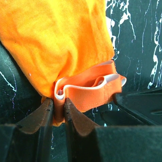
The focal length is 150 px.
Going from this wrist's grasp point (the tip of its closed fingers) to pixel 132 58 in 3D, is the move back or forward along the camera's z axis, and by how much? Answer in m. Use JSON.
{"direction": "forward", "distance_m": 0.103}

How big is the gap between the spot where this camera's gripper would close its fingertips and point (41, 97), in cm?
1.7

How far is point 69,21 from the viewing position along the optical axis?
123 mm

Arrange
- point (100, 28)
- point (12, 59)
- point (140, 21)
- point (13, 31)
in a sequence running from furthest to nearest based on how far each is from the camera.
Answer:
point (140, 21)
point (100, 28)
point (12, 59)
point (13, 31)

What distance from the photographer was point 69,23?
12.4cm

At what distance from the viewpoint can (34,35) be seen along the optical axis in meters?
0.103

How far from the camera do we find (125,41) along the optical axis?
222mm

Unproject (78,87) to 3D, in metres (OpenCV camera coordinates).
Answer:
(-0.003, 0.006, 0.141)

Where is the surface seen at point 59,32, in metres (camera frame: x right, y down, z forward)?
(-0.018, -0.040, 0.119)

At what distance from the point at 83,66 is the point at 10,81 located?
0.224 ft

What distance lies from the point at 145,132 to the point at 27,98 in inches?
4.78

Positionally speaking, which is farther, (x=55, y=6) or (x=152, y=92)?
(x=152, y=92)

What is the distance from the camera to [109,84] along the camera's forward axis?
150 millimetres

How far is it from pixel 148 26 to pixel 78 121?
232mm

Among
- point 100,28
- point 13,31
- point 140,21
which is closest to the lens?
point 13,31

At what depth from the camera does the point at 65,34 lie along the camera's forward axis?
0.407 feet

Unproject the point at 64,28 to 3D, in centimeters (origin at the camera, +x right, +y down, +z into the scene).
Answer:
(-1.4, -4.4, 12.2)

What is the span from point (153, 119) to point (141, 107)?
0.014 meters

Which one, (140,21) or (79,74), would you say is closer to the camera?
(79,74)

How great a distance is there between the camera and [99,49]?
0.461ft

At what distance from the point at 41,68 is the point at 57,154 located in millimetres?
132

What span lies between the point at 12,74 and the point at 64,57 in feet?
0.158

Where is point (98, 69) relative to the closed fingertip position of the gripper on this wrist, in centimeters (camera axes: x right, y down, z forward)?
(4.0, -3.1, 0.5)

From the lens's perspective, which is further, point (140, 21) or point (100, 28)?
point (140, 21)

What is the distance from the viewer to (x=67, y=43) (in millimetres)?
126

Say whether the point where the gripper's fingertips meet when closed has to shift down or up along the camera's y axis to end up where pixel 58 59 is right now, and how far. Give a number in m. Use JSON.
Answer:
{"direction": "up", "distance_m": 0.038}

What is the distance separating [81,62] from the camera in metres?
0.140
